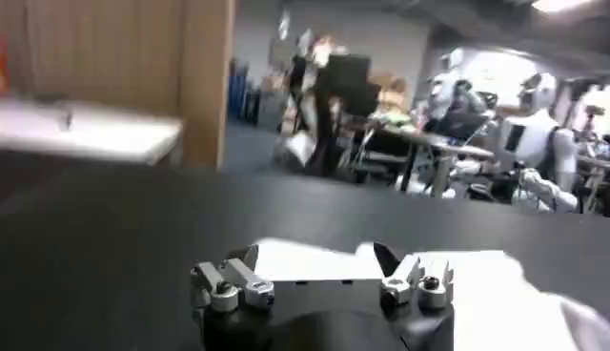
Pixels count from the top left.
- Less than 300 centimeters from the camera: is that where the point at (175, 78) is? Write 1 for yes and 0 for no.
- 1
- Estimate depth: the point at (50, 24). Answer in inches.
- around 44.0 inches
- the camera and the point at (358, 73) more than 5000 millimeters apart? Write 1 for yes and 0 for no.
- 0
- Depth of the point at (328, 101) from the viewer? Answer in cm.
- around 170.0 centimeters
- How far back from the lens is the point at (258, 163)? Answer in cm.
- around 385.2 centimeters
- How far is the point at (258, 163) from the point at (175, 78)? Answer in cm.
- around 255.1 centimeters
